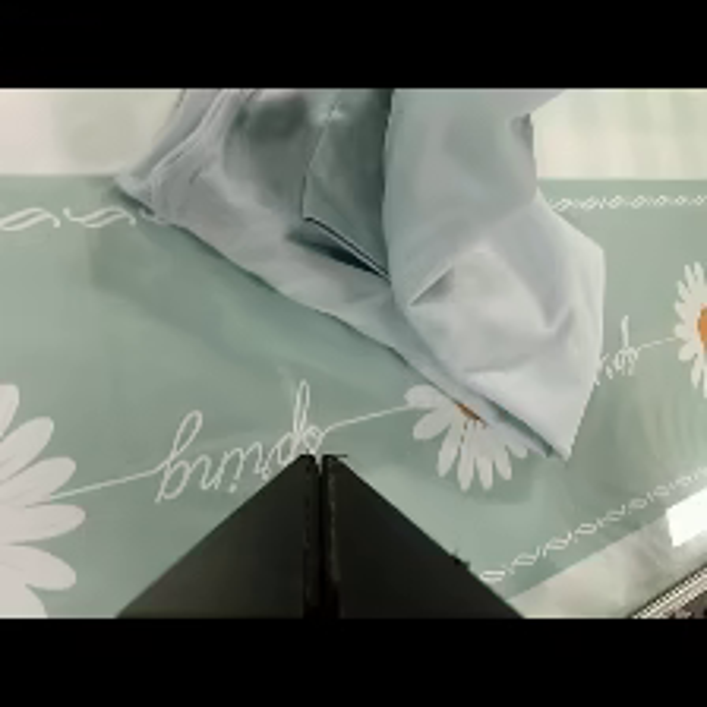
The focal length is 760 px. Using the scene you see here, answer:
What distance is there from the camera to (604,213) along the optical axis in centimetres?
58.6

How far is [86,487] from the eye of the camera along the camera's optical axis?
31.6 centimetres

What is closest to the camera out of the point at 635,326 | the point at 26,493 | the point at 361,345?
the point at 26,493

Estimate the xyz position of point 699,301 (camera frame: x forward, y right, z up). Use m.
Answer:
(0.664, 0.324, 0.056)

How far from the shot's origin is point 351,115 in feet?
1.410

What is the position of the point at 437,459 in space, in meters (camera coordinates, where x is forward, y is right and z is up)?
(0.444, 0.063, -0.055)

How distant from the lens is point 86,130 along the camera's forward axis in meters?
0.332

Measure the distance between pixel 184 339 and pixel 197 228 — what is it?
0.178 ft

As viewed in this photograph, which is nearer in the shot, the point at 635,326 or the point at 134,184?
the point at 134,184

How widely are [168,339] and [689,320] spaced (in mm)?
488

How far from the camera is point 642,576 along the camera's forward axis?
1.860ft

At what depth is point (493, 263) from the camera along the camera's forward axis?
0.485 m

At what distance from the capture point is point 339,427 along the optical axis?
401 millimetres

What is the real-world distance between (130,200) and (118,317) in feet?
0.178

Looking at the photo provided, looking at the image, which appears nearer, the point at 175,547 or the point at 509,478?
the point at 175,547

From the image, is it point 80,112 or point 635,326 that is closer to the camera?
point 80,112

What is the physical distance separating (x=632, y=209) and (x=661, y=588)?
0.300m

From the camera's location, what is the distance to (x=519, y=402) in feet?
1.629

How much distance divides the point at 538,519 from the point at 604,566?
3.24 inches

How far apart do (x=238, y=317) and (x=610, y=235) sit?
0.350 meters

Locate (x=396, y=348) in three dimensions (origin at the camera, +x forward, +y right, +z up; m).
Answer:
(0.433, 0.038, 0.010)

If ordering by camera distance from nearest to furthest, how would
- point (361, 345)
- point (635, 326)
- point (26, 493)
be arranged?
point (26, 493) < point (361, 345) < point (635, 326)

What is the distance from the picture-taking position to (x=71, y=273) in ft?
1.055
